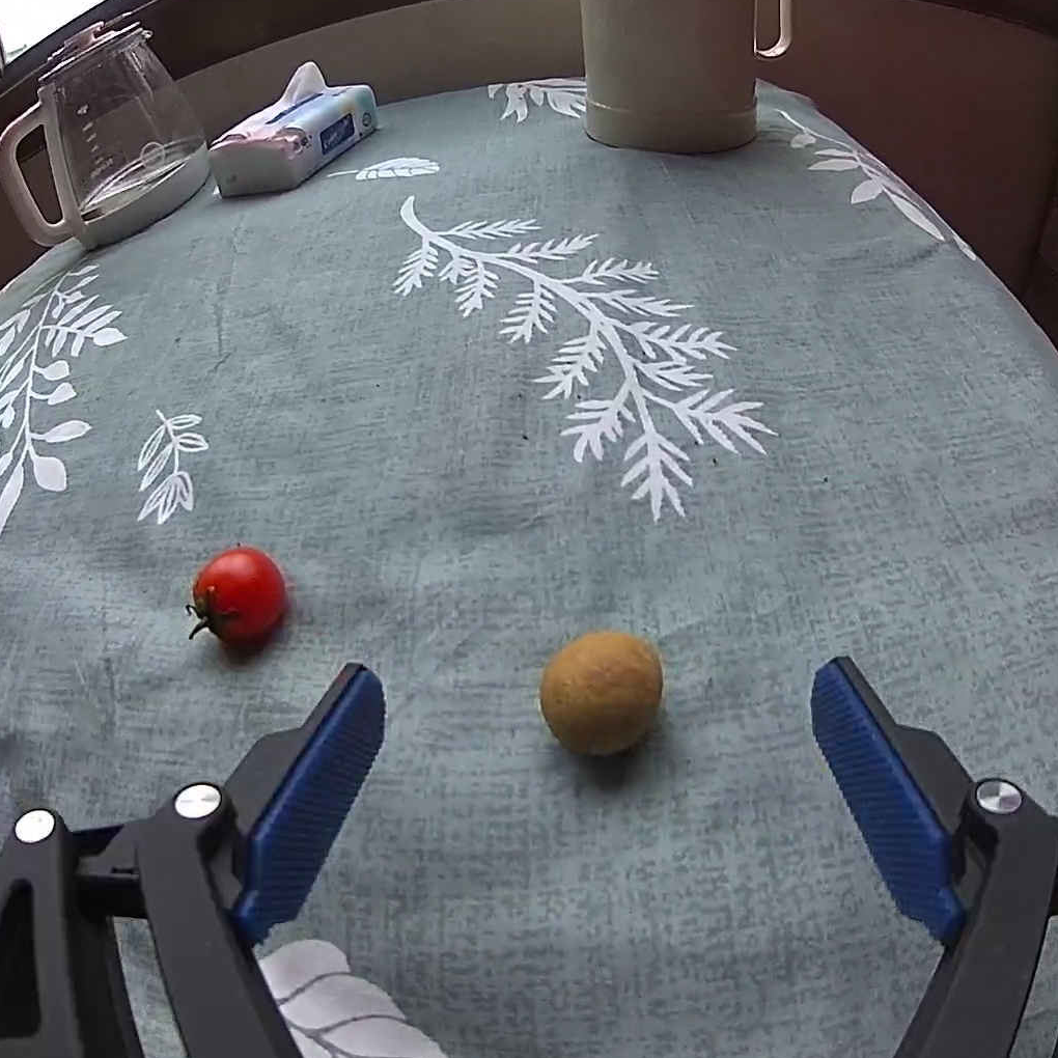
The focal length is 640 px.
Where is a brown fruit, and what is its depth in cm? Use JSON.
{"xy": [601, 684], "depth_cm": 12.7}
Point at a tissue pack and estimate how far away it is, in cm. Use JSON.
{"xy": [295, 136], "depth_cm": 38.6}
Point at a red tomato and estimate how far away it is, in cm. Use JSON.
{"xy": [238, 595], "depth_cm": 15.3}
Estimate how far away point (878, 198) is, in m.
0.305
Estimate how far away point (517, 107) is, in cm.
46.5
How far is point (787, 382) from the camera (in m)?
0.217
